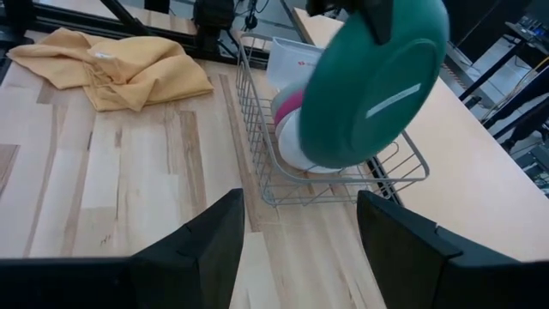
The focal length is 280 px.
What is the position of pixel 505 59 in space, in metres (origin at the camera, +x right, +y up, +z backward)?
(1.986, 0.842, -2.429)

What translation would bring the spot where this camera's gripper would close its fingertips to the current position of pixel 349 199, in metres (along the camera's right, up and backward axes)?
(0.139, -0.077, -0.492)

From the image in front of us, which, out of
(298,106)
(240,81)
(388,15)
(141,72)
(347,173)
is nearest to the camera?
(388,15)

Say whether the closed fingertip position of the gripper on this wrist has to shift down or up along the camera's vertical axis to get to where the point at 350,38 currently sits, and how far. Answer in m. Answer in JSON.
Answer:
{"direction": "up", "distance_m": 0.133}

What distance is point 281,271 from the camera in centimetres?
44.6

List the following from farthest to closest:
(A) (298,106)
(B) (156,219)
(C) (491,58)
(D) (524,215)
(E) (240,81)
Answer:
(C) (491,58) > (D) (524,215) > (E) (240,81) > (A) (298,106) > (B) (156,219)

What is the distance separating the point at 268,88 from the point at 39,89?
1.564ft

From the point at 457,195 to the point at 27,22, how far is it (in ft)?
3.642

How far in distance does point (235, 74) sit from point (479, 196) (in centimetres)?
79.2

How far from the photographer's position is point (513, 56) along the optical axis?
238.0 cm

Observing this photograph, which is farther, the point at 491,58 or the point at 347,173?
the point at 491,58

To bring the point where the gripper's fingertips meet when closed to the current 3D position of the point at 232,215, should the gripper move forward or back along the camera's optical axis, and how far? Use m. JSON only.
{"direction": "back", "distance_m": 0.027}

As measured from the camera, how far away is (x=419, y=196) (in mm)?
705

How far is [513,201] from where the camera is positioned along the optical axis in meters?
0.877

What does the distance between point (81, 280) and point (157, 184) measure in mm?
466

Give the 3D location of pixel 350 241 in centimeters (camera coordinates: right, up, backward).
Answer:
(13.4, -16.5, -53.3)

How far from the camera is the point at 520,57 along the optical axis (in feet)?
7.547

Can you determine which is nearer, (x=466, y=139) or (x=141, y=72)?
(x=141, y=72)

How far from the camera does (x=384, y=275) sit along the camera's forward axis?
8.5 cm

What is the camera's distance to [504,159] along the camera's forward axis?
1050 mm

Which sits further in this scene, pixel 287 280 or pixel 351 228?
pixel 351 228

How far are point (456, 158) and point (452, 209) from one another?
0.258 metres

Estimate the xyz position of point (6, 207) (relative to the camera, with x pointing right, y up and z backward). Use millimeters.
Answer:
(-360, -68, -363)

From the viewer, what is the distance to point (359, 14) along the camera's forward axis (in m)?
0.267

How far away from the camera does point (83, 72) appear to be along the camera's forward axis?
1.778 feet

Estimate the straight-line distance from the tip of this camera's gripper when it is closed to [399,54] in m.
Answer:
0.247

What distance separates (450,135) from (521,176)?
1.018 feet
